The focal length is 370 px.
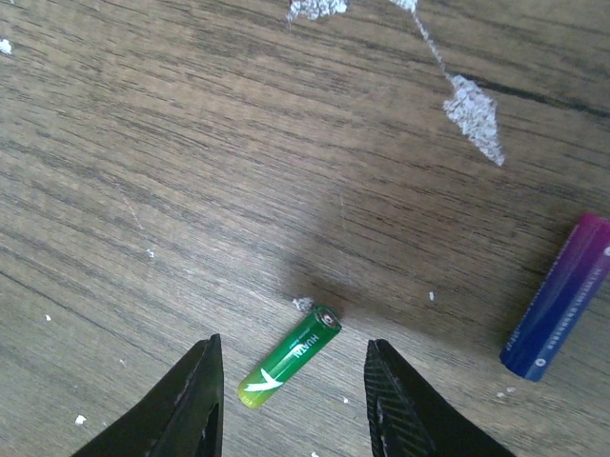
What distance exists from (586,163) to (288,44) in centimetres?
8.1

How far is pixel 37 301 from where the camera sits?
0.16m

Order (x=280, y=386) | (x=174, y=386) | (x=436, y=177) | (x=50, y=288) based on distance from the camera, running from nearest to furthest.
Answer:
(x=174, y=386) < (x=436, y=177) < (x=280, y=386) < (x=50, y=288)

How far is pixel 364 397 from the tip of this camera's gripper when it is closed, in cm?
3.6

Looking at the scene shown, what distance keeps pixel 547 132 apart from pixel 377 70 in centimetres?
4.4

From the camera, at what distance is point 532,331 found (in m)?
0.09

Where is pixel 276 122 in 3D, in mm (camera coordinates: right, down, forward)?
(-8, -31, 108)

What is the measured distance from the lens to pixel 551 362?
9.9 cm

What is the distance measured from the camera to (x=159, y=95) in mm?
118

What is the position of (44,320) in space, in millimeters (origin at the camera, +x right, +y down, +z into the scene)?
(-112, 40, 159)

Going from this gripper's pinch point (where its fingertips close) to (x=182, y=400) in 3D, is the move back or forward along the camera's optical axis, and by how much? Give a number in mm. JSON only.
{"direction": "back", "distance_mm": 25}

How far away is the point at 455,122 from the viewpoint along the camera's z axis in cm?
9.4

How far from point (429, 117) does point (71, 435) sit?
20.4 cm

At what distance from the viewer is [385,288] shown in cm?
10.9

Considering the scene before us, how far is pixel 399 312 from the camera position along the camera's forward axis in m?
0.11

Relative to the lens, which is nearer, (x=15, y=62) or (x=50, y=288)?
(x=15, y=62)

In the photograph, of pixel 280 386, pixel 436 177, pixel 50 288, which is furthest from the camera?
pixel 50 288

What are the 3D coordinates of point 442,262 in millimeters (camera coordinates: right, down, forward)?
(38, 9, 102)

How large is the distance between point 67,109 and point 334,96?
9.7 cm

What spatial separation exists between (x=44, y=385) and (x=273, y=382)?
0.12 m

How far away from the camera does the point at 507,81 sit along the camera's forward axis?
0.09 m

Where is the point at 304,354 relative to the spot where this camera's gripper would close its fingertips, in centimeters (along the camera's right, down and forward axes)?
(-0.1, 0.5, 2.0)

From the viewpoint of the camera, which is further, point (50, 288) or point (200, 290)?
point (50, 288)

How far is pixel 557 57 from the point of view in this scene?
0.276ft

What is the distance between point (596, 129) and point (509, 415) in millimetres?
80

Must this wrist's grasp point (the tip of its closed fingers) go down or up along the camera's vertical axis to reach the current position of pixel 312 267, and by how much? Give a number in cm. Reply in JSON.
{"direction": "up", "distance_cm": 2.3}

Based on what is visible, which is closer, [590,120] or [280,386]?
[590,120]
